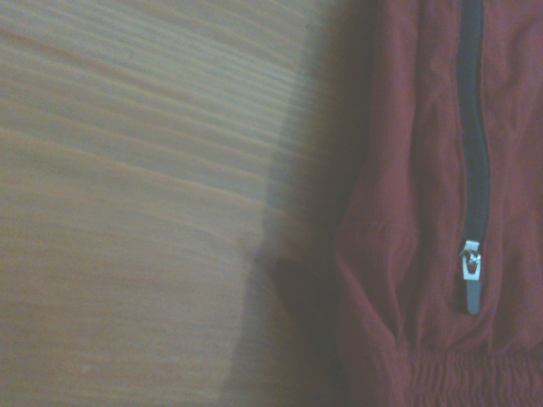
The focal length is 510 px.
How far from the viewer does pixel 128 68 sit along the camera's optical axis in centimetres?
13.3

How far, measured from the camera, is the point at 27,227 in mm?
120

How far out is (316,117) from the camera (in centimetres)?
16.0

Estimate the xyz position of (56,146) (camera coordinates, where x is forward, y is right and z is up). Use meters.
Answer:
(0.124, -0.051, 0.015)

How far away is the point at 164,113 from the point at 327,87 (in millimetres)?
55

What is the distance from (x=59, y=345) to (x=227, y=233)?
0.050 metres

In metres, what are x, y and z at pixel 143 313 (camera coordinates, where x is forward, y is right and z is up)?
(0.130, -0.032, -0.026)

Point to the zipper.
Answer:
(473, 144)

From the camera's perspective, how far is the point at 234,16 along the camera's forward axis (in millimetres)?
149

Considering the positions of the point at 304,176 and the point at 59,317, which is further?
the point at 304,176

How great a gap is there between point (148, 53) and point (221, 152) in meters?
0.032

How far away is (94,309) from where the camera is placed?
4.93 inches

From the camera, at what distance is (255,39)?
15.1 centimetres

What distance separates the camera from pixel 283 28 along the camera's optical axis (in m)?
0.156

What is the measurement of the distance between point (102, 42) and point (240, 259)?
6.7cm

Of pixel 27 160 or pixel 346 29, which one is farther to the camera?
pixel 346 29

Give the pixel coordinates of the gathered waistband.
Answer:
(441, 377)

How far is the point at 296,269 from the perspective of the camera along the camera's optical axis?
0.153 meters
